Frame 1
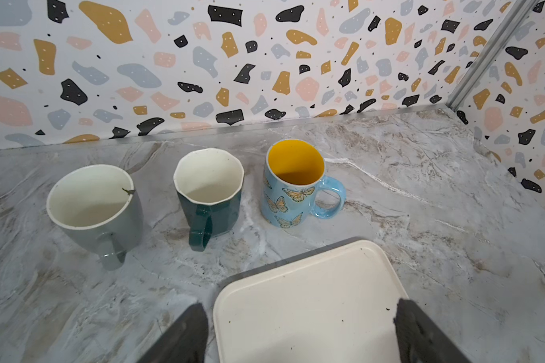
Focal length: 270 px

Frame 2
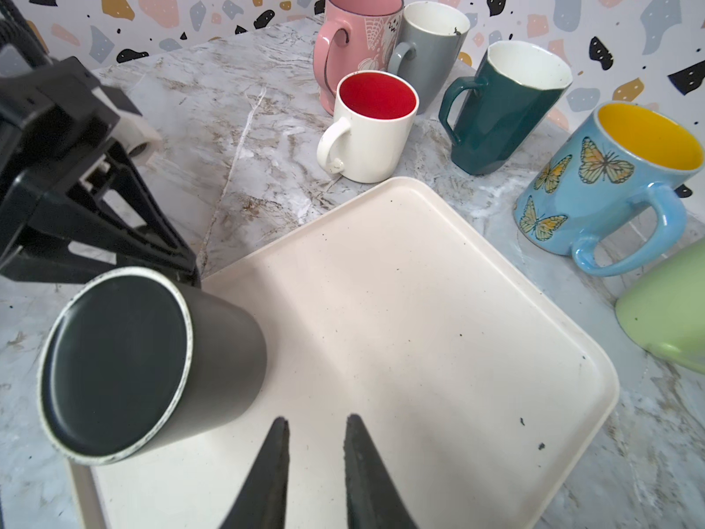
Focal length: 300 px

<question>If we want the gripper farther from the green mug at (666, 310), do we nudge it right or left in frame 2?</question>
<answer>left</answer>
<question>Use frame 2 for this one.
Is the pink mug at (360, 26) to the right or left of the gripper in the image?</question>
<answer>right</answer>
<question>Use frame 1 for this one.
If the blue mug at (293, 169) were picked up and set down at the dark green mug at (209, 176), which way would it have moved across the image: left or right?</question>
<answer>left</answer>
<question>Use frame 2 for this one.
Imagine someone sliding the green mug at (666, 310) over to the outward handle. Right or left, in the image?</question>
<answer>left</answer>
